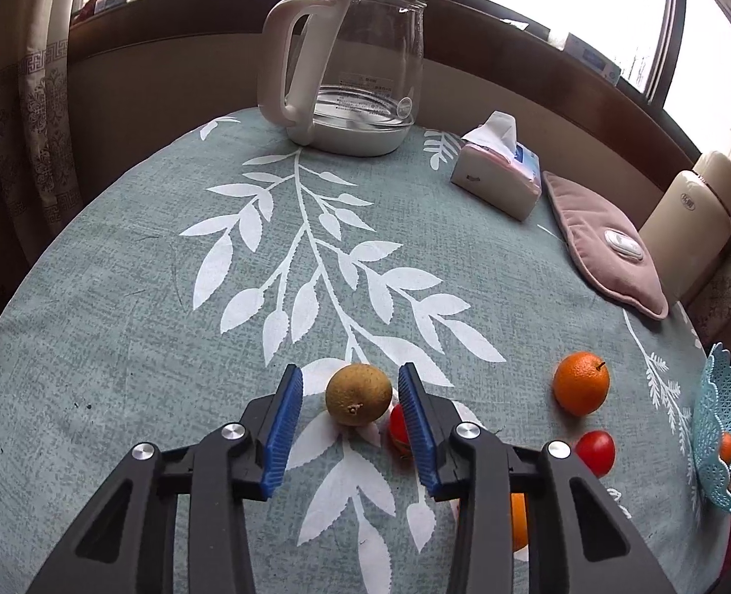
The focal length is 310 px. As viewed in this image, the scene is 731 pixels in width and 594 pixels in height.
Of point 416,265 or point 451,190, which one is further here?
point 451,190

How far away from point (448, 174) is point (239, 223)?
23.2 cm

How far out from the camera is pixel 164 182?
0.186 m

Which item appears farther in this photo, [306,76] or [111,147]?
[111,147]

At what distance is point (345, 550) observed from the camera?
0.091 metres

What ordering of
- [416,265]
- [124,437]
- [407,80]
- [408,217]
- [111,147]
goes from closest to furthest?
[124,437] < [416,265] < [408,217] < [407,80] < [111,147]

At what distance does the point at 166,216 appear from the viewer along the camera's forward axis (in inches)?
6.63

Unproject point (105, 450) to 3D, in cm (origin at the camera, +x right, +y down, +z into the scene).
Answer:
(-10.7, 6.6, 8.4)

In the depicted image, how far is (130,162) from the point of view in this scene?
1.667ft

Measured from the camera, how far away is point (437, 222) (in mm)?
232

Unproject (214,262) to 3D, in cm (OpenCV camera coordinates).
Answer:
(-8.4, -1.9, 15.9)

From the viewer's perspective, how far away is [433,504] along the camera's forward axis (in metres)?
0.111

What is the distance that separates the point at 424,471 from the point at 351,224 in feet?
0.557

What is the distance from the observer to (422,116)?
0.439 meters

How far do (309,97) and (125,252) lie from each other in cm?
20.8

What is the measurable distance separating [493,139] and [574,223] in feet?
0.424

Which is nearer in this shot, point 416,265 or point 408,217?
point 416,265

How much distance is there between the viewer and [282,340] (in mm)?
144

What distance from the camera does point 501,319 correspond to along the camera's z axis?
0.187m

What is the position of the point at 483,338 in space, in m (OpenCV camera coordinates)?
(0.070, 0.025, 0.175)

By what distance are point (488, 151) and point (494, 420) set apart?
24.8 centimetres

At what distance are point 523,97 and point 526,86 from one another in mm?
22

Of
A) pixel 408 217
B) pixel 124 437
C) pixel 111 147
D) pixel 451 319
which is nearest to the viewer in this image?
pixel 124 437
